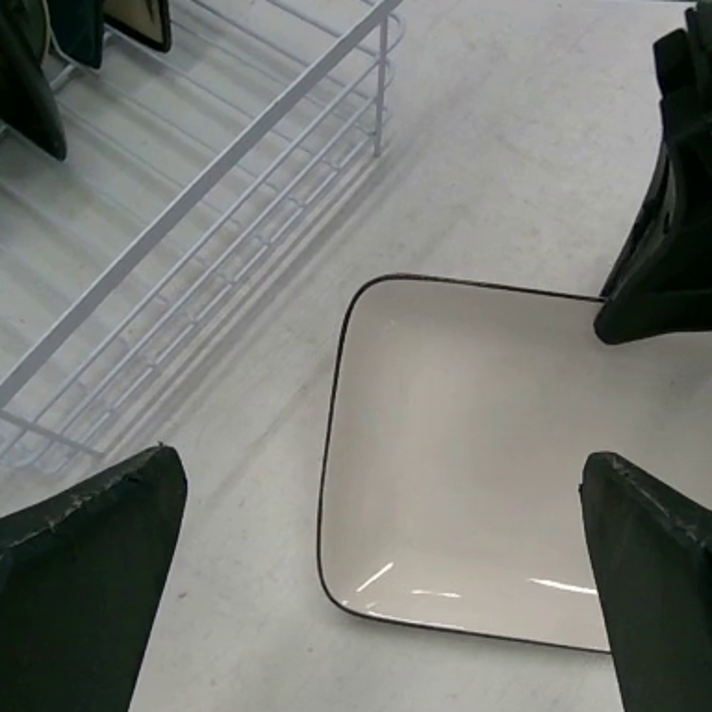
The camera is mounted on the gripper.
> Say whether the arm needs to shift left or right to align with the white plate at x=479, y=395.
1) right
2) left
1)
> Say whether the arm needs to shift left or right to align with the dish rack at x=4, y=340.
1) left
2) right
1)
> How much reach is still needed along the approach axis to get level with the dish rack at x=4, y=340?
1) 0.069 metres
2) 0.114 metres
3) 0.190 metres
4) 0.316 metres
3)
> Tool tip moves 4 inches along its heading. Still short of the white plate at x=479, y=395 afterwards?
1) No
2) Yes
2)
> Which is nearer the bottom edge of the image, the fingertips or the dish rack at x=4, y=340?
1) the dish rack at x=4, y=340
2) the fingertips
2)
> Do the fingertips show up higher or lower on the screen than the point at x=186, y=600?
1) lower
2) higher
2)
